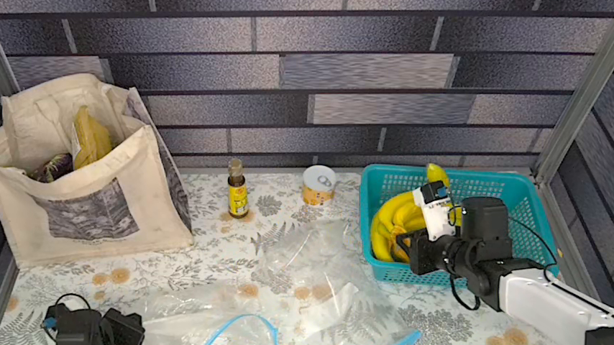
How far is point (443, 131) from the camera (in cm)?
120.1
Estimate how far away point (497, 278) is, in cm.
68.1
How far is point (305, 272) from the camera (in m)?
1.048
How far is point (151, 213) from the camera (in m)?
1.016
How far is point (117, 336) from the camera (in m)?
0.776
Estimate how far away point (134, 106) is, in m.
0.968
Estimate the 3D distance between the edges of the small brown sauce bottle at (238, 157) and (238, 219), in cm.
15.1
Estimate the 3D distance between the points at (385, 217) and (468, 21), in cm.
40.5
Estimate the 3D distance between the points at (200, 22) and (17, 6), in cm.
33.3
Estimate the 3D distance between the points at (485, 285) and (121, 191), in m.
0.608
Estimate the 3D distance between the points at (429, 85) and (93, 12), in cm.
68.9
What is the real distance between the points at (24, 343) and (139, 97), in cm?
50.2
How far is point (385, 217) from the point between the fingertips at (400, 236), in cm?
5.2
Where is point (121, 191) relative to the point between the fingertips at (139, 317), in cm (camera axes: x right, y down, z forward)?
-4.1, -21.4, 3.6
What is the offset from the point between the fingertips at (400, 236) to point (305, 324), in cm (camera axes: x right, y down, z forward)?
-17.1, 16.5, 2.9
